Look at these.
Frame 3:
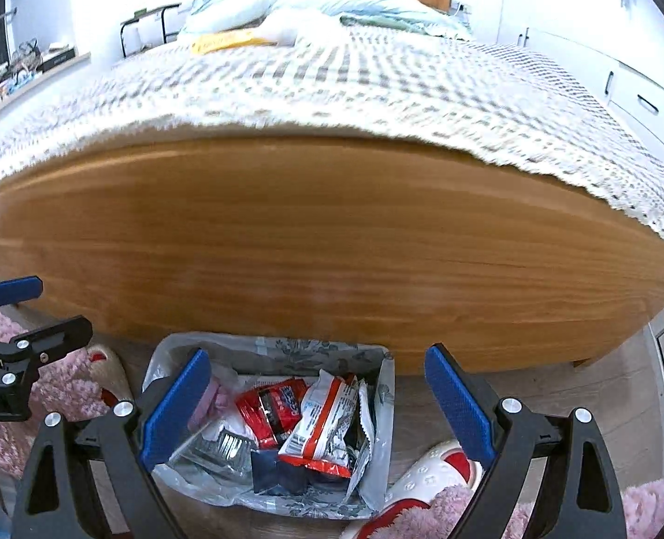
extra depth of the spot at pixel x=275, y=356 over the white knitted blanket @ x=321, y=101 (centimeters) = 18.5
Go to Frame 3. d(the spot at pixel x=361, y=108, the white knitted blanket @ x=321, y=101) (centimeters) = 2.2
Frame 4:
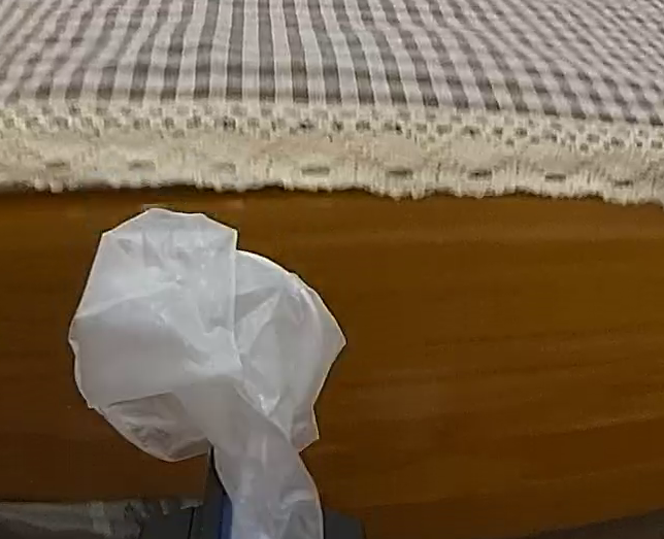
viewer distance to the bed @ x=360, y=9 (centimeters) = 30.0
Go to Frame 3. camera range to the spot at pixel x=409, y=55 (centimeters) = 24.9
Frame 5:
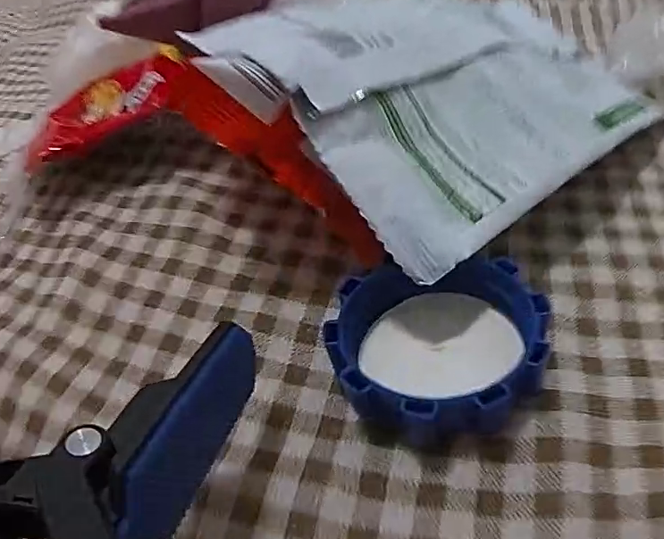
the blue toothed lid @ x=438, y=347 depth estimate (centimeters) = 13.8
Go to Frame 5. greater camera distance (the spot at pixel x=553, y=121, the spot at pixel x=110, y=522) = spot at pixel x=553, y=121
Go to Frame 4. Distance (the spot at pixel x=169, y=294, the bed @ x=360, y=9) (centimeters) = 24.3
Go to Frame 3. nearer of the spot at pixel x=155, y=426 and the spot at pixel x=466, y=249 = spot at pixel x=155, y=426
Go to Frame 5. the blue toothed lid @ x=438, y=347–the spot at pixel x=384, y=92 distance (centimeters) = 7.3
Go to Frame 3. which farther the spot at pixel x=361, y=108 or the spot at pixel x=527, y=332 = spot at pixel x=527, y=332
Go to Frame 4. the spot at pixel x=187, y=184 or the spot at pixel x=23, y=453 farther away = spot at pixel x=23, y=453
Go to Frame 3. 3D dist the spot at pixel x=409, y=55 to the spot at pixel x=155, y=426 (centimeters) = 37.1
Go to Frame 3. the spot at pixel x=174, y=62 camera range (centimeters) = 23.2
